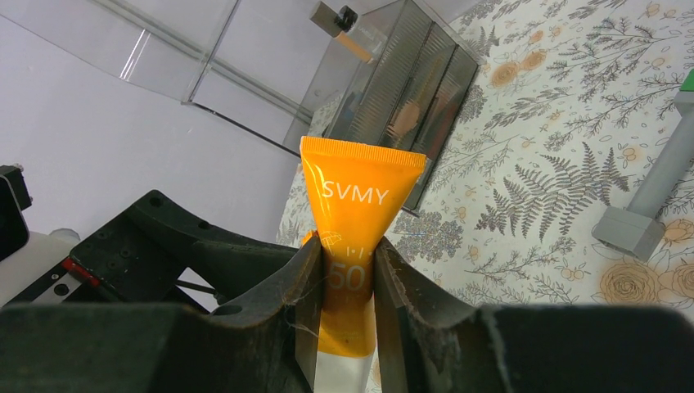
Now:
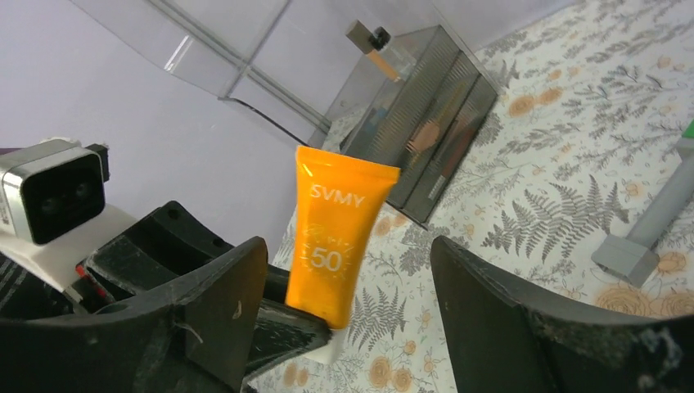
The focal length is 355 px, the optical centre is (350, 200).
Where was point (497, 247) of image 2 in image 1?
[492, 229]
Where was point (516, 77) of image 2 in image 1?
[496, 44]
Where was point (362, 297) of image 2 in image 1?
hidden
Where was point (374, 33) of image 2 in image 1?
[339, 14]
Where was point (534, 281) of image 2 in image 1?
[533, 262]
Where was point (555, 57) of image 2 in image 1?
[535, 18]
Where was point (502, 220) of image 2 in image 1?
[495, 200]
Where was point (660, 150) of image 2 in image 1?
[656, 107]
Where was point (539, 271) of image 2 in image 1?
[538, 251]
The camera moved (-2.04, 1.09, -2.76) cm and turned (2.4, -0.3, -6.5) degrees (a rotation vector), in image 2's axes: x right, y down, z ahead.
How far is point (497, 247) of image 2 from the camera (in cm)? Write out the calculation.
Match in image 1: (492, 229)
Lens distortion: small
With the camera's turn undone = (492, 229) rotated by (-2.4, 0.3, 6.5) degrees = (490, 260)
Parallax in y = 260 − 247 = 13 px
Pixels from centre = 260 − 200 = 60 px
Depth = (focal length × move down − pixels from centre × move ahead) / parallax = (355 × 1.09 − 60 × (-2.76)) / 13 = (386.95 − (-165.6)) / 13 = 552.55 / 13 = 42.5 cm
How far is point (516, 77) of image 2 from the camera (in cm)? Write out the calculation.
Match in image 1: (496, 44)
Lens distortion: small
With the camera's turn undone = (496, 44) rotated by (-2.4, 0.3, 6.5) degrees = (511, 78)
Parallax in x = 511 − 516 = -5 px, too small to triangulate
Depth by eye ≈ 55.5 cm
